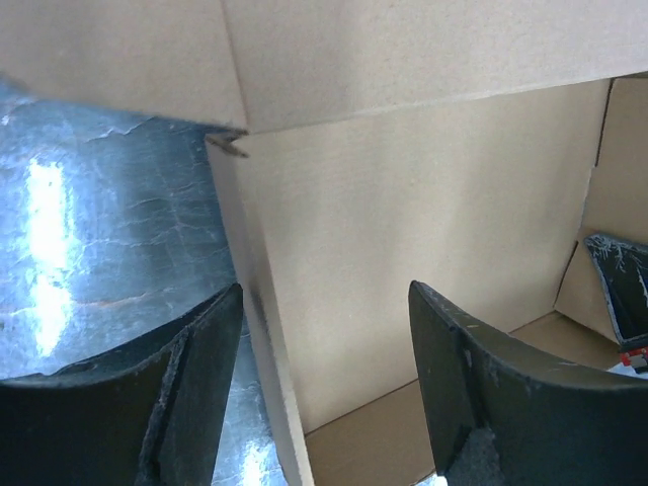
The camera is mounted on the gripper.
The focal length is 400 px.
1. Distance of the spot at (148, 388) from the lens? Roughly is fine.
3 inches
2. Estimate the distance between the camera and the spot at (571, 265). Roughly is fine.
12 inches
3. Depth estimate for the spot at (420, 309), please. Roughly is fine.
5 inches
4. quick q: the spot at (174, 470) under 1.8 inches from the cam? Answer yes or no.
no
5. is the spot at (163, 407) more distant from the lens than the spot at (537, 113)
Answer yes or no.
no
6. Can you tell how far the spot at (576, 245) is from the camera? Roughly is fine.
12 inches
